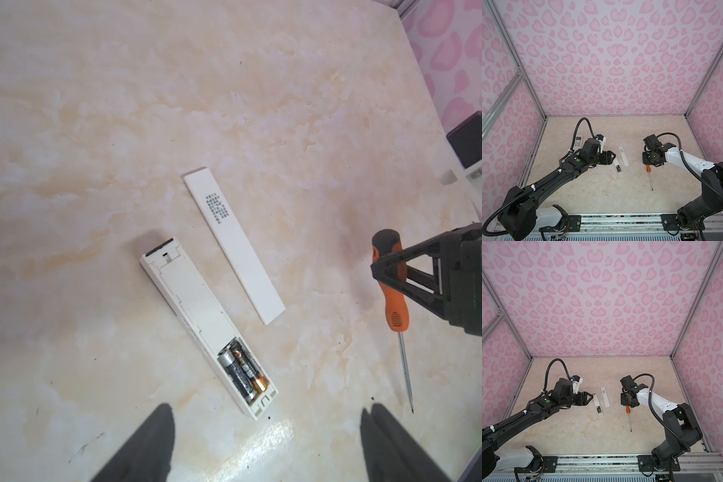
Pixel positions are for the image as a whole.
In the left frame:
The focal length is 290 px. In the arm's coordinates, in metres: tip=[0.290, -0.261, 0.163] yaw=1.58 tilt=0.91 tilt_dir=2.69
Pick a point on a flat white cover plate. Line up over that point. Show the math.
Flat white cover plate: pixel (232, 240)
Spot straight below the gripper: (165, 386)
Error right in the image ≈ 0.048 m
Error up in the image ≈ 0.121 m
Image right, in the arm's axes = (cos(yaw), sin(yaw)) = (cos(1.58), sin(1.58)) = (-0.009, 1.000)
Image up, in the arm's axes = (-sin(yaw), cos(yaw)) = (-1.000, -0.009)
Move = error right · image right + error up · image up = 0.048 · (-0.009, 1.000) + 0.121 · (-1.000, -0.009) = (-0.121, 0.047) m
Goal = tip + move = (0.290, -0.261) + (-0.121, 0.047) = (0.169, -0.214) m
Distance to move = √((-0.121)² + 0.047²) = 0.130 m
Lined up before moving (within 0.02 m)? 0.130 ≥ 0.02, so no
